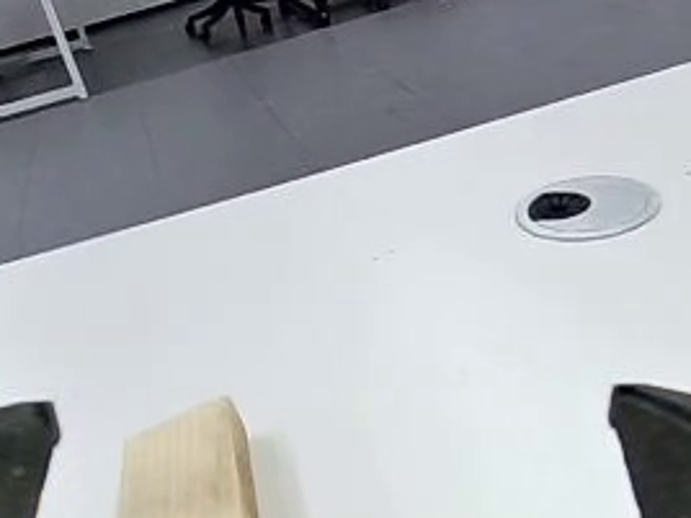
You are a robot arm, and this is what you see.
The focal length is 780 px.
The scene depth at the spot at x=462, y=163 is 45 centimetres.
The spot at x=640, y=436 appears at a camera distance of 9 centimetres.
The segment joining the spot at x=462, y=163 and the spot at x=382, y=439 has a length of 23 centimetres.
The depth of the spot at x=279, y=266 is 38 centimetres.
The distance of the spot at x=648, y=506 from the spot at x=550, y=212 is about 31 centimetres.
Measured from the camera, the spot at x=382, y=439 is 26 centimetres away.
